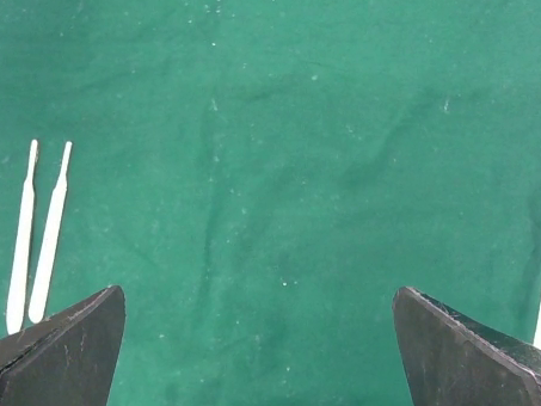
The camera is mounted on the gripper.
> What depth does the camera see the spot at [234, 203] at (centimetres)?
27.7
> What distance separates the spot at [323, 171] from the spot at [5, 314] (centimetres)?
24.2
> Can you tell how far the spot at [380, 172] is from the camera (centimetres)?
25.7
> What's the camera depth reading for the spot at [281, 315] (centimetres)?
27.0
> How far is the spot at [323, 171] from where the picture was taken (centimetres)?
26.5
